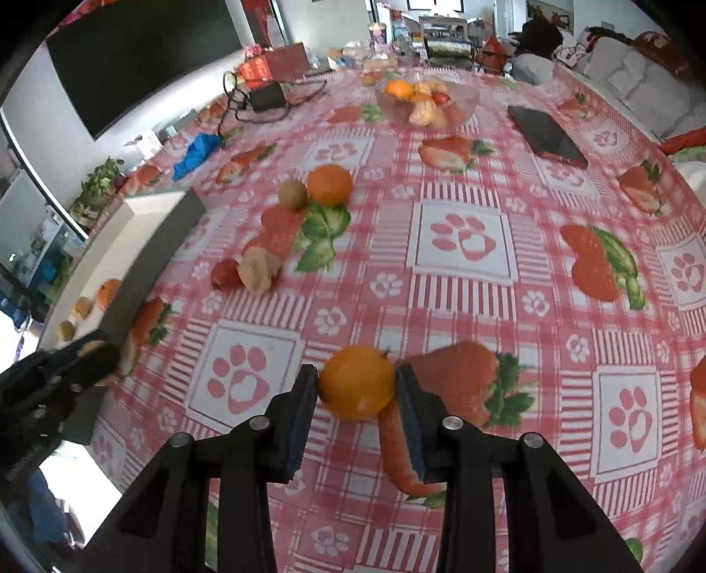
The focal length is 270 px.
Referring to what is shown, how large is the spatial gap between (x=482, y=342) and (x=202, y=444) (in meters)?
0.140

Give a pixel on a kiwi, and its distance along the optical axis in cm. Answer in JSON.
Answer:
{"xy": [292, 194], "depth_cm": 20.6}

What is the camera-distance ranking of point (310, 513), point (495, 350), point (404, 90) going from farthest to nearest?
point (404, 90)
point (495, 350)
point (310, 513)

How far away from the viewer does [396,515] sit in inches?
3.93

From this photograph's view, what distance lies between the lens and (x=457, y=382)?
0.426ft

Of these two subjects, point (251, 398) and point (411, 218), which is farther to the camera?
point (411, 218)

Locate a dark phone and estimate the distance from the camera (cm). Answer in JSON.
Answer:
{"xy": [547, 137], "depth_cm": 22.7}

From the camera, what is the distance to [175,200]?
0.253 metres

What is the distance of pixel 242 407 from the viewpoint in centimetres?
14.1

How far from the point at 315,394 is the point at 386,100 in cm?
30.2

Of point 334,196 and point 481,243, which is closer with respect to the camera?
point 481,243

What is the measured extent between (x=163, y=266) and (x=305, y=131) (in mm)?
247

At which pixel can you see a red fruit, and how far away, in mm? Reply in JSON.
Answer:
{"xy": [225, 273], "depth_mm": 175}

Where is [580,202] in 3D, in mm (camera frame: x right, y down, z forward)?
(211, -93, 179)

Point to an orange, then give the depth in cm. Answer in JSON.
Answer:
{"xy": [356, 381], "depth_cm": 10.6}

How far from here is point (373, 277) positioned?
172mm

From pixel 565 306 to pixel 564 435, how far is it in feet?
0.265

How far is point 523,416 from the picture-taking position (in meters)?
0.113

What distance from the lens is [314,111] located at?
35.0 cm

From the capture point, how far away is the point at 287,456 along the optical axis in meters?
0.067

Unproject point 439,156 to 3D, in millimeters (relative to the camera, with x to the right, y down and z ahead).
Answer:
(82, -142, 232)
